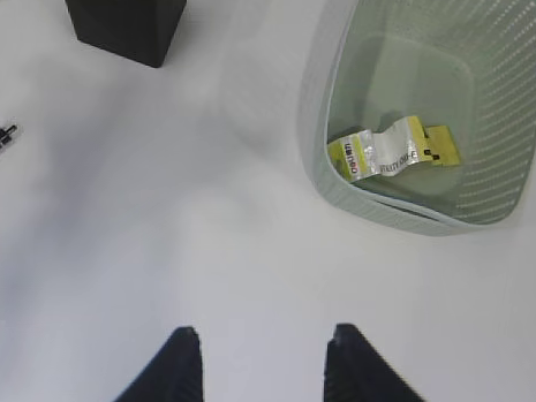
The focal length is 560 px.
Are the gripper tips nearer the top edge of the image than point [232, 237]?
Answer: No.
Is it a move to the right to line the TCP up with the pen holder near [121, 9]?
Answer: no
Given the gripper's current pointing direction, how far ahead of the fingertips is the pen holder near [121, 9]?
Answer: Close to 343 millimeters.
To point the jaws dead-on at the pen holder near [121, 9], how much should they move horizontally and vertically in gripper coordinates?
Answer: Go 95 millimeters to the left and 44 millimeters up.
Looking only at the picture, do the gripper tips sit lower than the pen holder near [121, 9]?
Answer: Yes.
